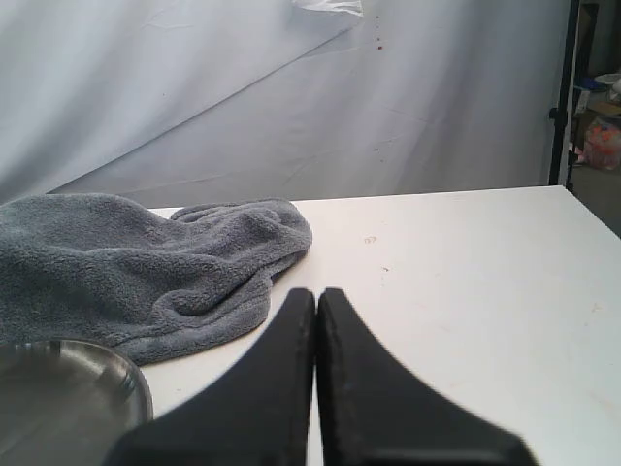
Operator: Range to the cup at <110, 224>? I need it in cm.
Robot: I don't see any cup in this image.
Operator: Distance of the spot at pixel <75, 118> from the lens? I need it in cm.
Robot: Looks like 119.1 centimetres.
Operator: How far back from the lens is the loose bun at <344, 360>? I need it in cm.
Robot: The camera can't see the loose bun from here.
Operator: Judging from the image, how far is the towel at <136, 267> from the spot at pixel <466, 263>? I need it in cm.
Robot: Looks like 34.2 centimetres.
